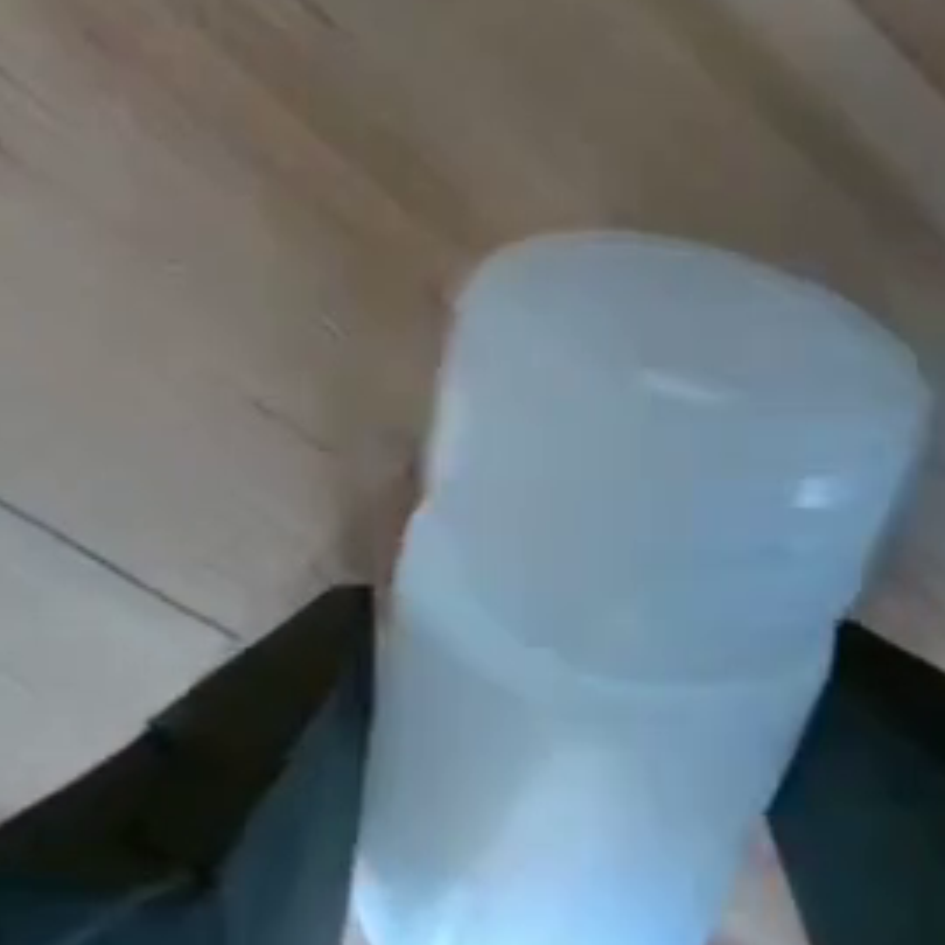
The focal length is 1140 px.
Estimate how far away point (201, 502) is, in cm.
11.4
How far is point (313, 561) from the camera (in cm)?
11.8
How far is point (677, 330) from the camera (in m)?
0.083
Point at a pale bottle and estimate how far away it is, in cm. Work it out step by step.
Position in the image: (628, 631)
Edge pixels: (396, 561), (805, 725)
Size in the image = √((805 − 396)² + (725 − 561)²) = 441 px
Real size ≈ 3.6 cm
Depth = focal length × real size ÷ size in the image = 1140 × 3.6 ÷ 441 = 9.3 cm
